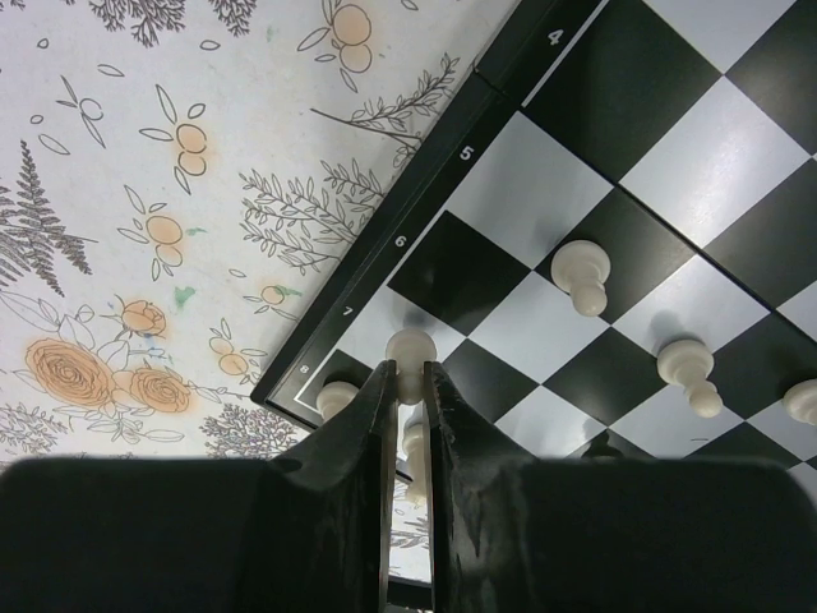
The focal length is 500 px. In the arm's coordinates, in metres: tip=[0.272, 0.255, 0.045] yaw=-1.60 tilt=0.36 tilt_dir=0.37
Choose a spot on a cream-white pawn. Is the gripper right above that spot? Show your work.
Cream-white pawn: pixel (410, 348)
Where the gripper would land: (407, 377)
Gap right in the picture ≈ 0.000 m
Gap up in the picture ≈ 0.005 m
Picture right, in the arm's axes = (cos(yaw), sin(yaw)) = (cos(-1.60), sin(-1.60)) = (-0.029, -1.000)
Picture up, in the arm's axes = (-sin(yaw), cos(yaw)) = (1.000, -0.029)
Move = gap right * picture right + gap up * picture up = 0.000 * (-0.029, -1.000) + 0.005 * (1.000, -0.029) = (0.005, 0.000) m
Goal = tip + move = (0.272, 0.255) + (0.005, 0.000) = (0.277, 0.255) m
Length of the move = sqrt(0.005^2 + 0.000^2) = 0.005 m
Lined up (within 0.02 m)? 0.005 < 0.02, so yes
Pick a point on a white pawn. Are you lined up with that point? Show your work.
White pawn: pixel (684, 360)
Where the gripper would land: (407, 377)
Gap right in the picture ≈ 0.083 m
Gap up in the picture ≈ 0.003 m
Picture right, in the arm's axes = (cos(yaw), sin(yaw)) = (cos(-1.60), sin(-1.60)) = (-0.029, -1.000)
Picture up, in the arm's axes = (-sin(yaw), cos(yaw)) = (1.000, -0.029)
Move = gap right * picture right + gap up * picture up = 0.083 * (-0.029, -1.000) + 0.003 * (1.000, -0.029) = (0.001, -0.083) m
Goal = tip + move = (0.272, 0.255) + (0.001, -0.083) = (0.273, 0.172) m
Length of the move = sqrt(0.001^2 + (-0.083)^2) = 0.083 m
Lined up (within 0.02 m)? 0.083 >= 0.02, so no
